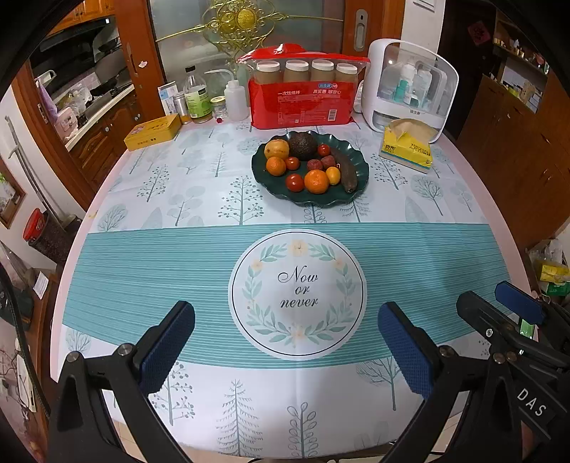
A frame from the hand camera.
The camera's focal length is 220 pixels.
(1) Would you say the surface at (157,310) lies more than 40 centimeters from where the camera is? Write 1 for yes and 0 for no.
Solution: 0
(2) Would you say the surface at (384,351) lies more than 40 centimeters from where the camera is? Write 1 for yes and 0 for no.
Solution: 0
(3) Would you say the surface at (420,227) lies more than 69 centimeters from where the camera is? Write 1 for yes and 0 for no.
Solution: 0
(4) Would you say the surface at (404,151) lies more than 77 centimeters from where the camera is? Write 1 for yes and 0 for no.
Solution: 0
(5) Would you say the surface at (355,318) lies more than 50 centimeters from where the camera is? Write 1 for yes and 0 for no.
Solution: 0
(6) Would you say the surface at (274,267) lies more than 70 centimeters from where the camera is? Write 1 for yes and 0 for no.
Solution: 0
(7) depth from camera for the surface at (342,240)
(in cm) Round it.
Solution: 36 centimeters
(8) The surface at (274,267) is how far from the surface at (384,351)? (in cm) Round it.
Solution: 21 centimeters
